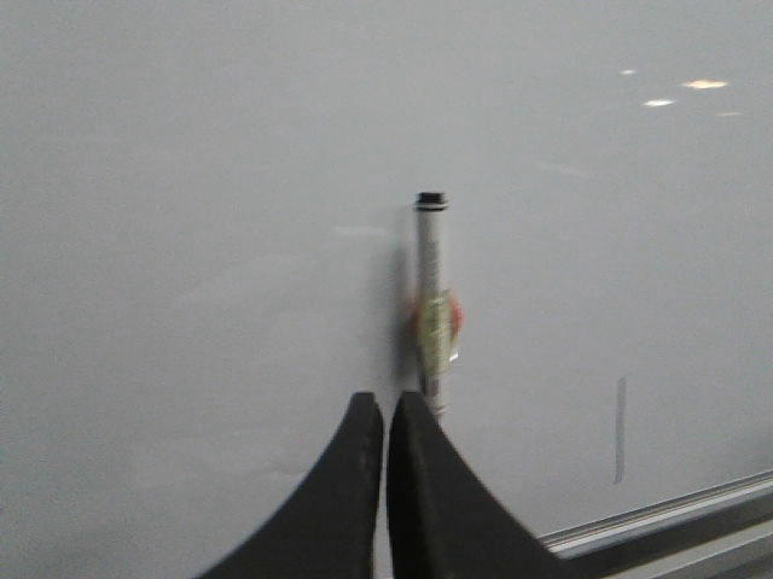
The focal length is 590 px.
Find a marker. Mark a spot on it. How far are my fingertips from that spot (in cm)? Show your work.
Where the fingertips would meet: pixel (385, 434), depth ≈ 11.6 cm
Marker: pixel (436, 332), depth ≈ 31.6 cm
Forward = object depth − fingertip depth = 31.6 − 11.6 = 20.0 cm
Right of the fingertips ≈ 2.7 cm
Down from the fingertips ≈ 0.3 cm
Straight-line distance = √(forward² + right² + down²) = √(20.0² + 2.7² + 0.3²) = 20.2 cm
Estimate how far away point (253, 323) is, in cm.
27.8
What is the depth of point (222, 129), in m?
0.259
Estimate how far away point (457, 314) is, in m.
0.323
